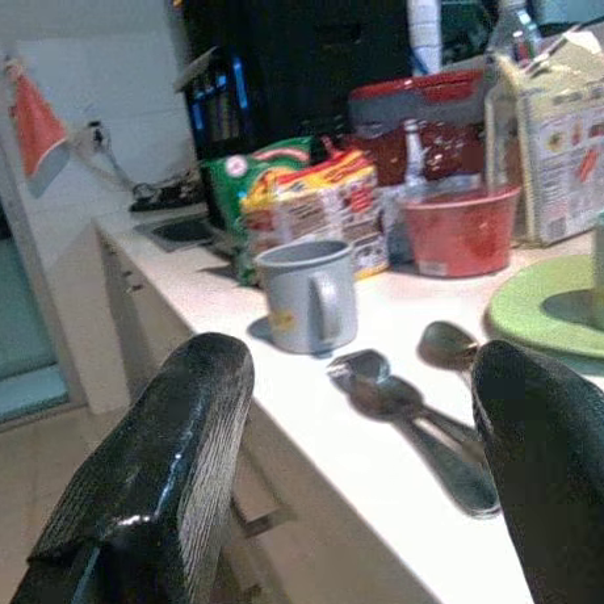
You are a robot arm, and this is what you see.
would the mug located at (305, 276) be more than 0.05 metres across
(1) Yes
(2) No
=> 1
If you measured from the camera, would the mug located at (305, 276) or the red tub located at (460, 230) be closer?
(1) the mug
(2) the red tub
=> 1
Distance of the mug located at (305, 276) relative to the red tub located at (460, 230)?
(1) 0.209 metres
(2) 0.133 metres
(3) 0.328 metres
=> 1
